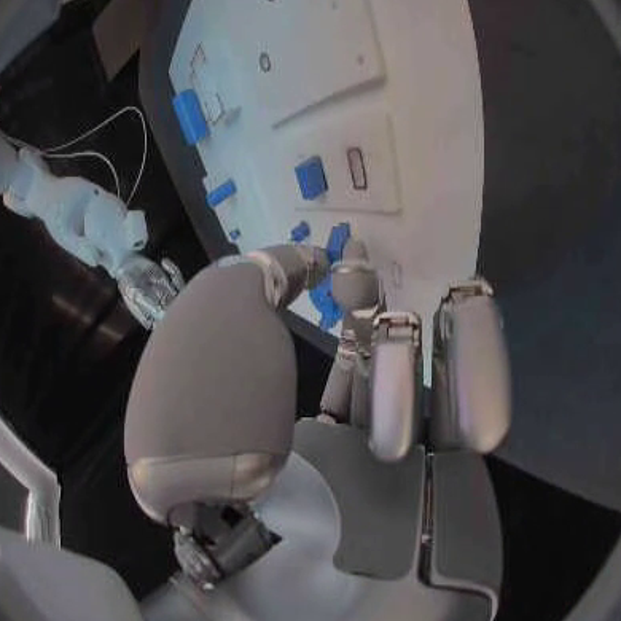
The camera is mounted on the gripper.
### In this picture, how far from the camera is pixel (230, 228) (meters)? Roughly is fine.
About 0.35 meters

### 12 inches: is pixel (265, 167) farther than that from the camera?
No

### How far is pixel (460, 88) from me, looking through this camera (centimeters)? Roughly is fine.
About 7 centimeters

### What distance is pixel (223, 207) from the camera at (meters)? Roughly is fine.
About 0.32 meters

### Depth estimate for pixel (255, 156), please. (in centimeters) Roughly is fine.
About 20 centimeters

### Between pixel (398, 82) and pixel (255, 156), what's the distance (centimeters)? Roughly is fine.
About 16 centimeters

